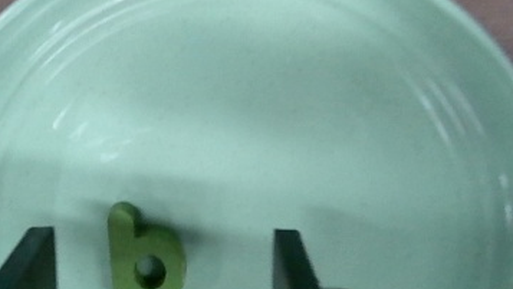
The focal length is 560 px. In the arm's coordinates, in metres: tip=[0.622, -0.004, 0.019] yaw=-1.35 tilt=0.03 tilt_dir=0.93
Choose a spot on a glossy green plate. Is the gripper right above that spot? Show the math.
Glossy green plate: pixel (242, 82)
Going straight down, the gripper lands at: (165, 256)
Gap right in the picture ≈ 0.025 m
Gap up in the picture ≈ 0.054 m
Picture right, in the arm's axes = (cos(yaw), sin(yaw)) = (cos(-1.35), sin(-1.35)) = (0.219, -0.976)
Picture up, in the arm's axes = (-sin(yaw), cos(yaw)) = (0.976, 0.219)
Move = gap right × picture right + gap up × picture up = 0.025 × (0.219, -0.976) + 0.054 × (0.976, 0.219) = (0.058, -0.013) m
Target = tip + move = (0.622, -0.004) + (0.058, -0.013) = (0.680, -0.017) m
Distance to move = √(0.058² + (-0.013)²) = 0.059 m
Lined up (within 0.02 m)? 0.059 ≥ 0.02, so no
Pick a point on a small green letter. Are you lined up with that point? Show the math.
Small green letter: pixel (145, 252)
Going straight down, the gripper lands at: (165, 256)
Gap right in the picture ≈ -0.006 m
Gap up in the picture ≈ 0.001 m
Picture right, in the arm's axes = (cos(yaw), sin(yaw)) = (cos(-1.35), sin(-1.35)) = (0.219, -0.976)
Picture up, in the arm's axes = (-sin(yaw), cos(yaw)) = (0.976, 0.219)
Move = gap right × picture right + gap up × picture up = -0.006 × (0.219, -0.976) + 0.001 × (0.976, 0.219) = (0.000, 0.006) m
Target = tip + move = (0.622, -0.004) + (0.000, 0.006) = (0.622, 0.002) m
Distance to move = √(0.000² + 0.006²) = 0.006 m
Lined up (within 0.02 m)? 0.006 < 0.02, so yes
